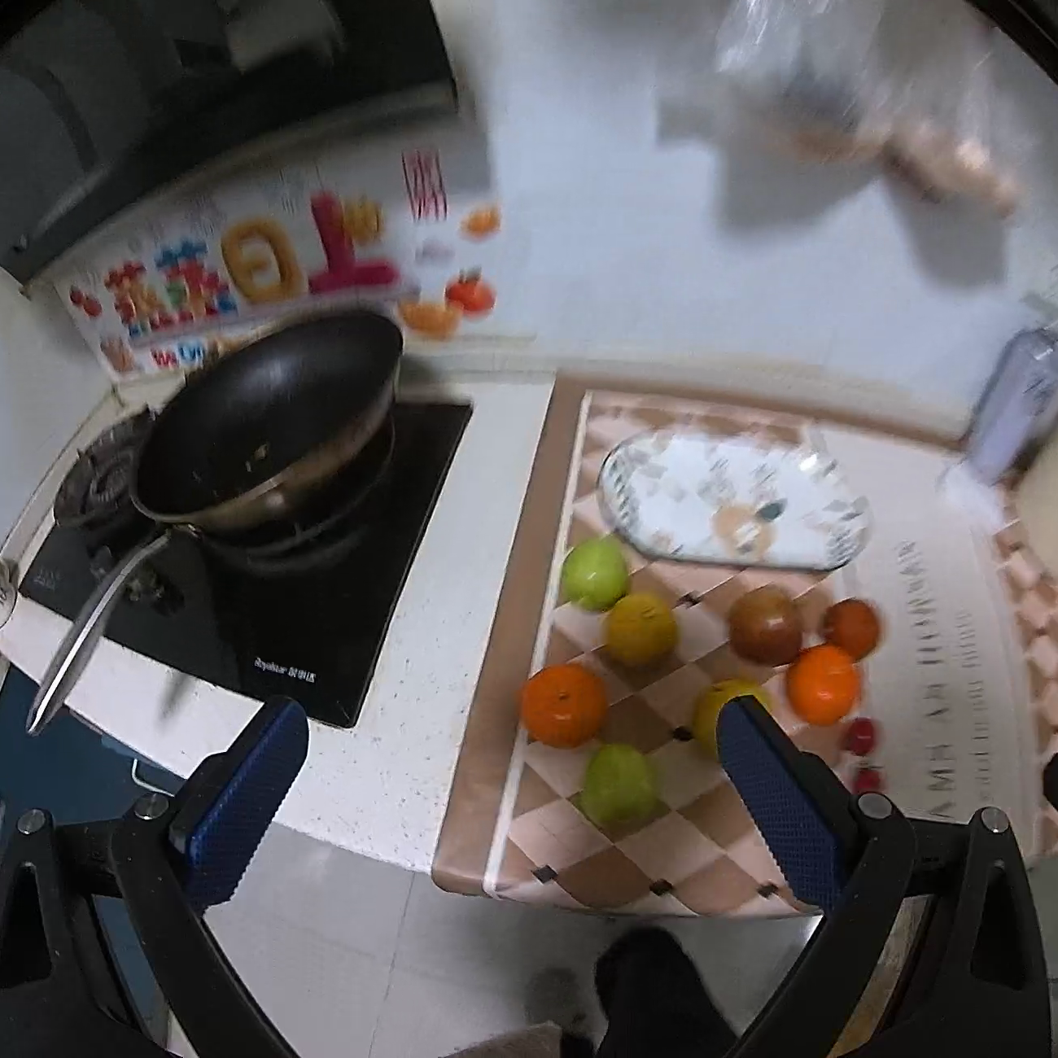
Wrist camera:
In the sentence 'the yellow fruit @ 639,622 is ___ than the flowered plate @ 679,494', which word makes the sentence true, bigger or smaller? Smaller.
Which word should go in the gap of 'in real life, the flowered plate @ 679,494 is ___ than the green fruit @ 594,570', smaller or bigger? Bigger.
